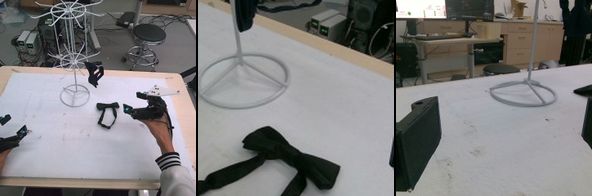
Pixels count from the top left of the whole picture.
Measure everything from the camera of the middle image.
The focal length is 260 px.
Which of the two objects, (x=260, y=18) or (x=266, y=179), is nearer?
(x=266, y=179)

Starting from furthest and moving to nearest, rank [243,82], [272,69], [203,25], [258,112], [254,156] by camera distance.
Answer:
[203,25]
[272,69]
[243,82]
[258,112]
[254,156]

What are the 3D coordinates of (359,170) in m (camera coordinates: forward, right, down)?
(0.261, 0.061, 0.070)

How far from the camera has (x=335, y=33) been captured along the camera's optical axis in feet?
5.703

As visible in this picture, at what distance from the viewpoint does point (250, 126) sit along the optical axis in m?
0.302

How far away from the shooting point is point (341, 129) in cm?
30.4

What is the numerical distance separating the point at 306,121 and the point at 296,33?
27.1cm

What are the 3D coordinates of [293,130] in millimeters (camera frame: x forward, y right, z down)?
(300, -4, 37)

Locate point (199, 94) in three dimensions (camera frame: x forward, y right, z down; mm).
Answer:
(343, -131, -5)

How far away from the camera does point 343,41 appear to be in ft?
5.620

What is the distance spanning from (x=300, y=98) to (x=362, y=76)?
100 millimetres

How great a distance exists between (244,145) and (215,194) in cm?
5.4

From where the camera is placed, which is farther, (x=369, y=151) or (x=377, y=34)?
(x=377, y=34)

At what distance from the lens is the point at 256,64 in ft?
1.345

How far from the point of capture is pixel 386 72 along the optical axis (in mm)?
424

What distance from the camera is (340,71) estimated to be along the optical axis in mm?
396

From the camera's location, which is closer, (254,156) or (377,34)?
(254,156)

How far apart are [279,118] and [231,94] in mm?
81

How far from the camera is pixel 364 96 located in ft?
1.153

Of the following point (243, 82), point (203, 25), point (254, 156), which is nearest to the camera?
point (254, 156)

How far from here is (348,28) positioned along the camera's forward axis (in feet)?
5.385

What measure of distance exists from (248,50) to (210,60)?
0.067m

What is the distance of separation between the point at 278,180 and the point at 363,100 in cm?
16.0
